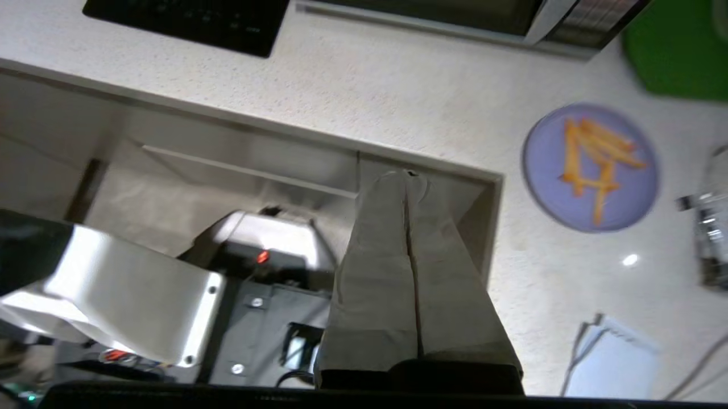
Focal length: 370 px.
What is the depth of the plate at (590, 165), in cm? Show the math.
Actual size ≈ 20.3 cm
Edge pixels: (586, 104), (595, 232)
Size in the image = √((595 − 586)² + (232 − 104)²) = 128 px
Depth = focal length × actual size / size in the image = 370 × 20.3 / 128 = 58.7 cm
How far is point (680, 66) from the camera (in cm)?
60.6
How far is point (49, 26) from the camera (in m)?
0.582
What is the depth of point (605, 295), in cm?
51.5
